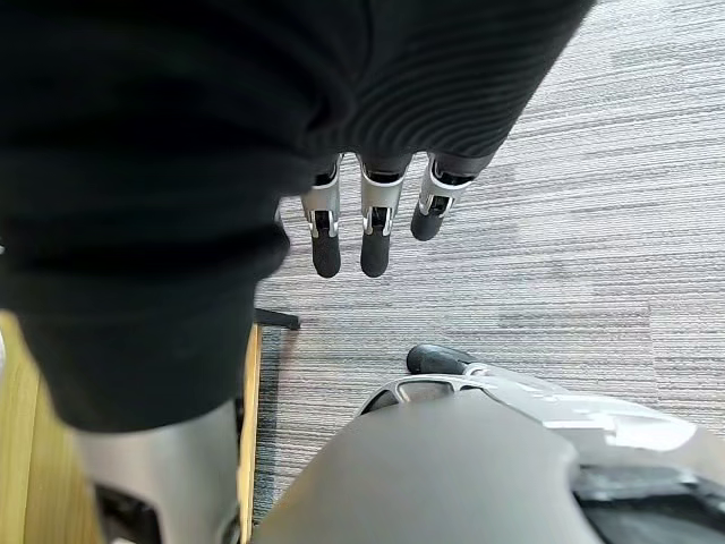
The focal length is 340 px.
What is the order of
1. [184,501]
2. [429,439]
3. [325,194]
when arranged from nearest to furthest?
[184,501]
[429,439]
[325,194]

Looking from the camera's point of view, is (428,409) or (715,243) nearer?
(428,409)

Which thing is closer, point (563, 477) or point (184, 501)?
point (184, 501)

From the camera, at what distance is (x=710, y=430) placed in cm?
42.2

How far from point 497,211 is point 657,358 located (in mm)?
296

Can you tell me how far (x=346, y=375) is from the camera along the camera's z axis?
596 mm

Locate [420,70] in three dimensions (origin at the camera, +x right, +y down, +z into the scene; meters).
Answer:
(0.011, -0.034, 0.055)

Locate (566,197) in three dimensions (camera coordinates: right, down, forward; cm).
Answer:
(32.5, -13.1, 51.8)

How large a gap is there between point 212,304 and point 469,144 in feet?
0.218

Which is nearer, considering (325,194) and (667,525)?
(667,525)

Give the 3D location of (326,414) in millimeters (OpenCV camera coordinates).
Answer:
(-46, 228, 598)

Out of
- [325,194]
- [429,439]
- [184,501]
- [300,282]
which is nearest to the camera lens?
[184,501]

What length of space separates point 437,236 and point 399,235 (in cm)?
6.6

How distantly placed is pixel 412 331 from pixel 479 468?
1.638 ft

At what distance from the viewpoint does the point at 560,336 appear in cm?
49.7

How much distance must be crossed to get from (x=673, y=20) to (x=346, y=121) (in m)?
0.757

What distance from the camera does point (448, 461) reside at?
7.7 centimetres

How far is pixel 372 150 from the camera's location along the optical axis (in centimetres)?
7.5

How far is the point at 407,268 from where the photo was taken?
586mm

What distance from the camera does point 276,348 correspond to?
25.51 inches

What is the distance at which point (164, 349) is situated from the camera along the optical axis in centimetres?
5.2

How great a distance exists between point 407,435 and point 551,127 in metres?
0.615

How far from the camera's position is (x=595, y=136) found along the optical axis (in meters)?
0.517
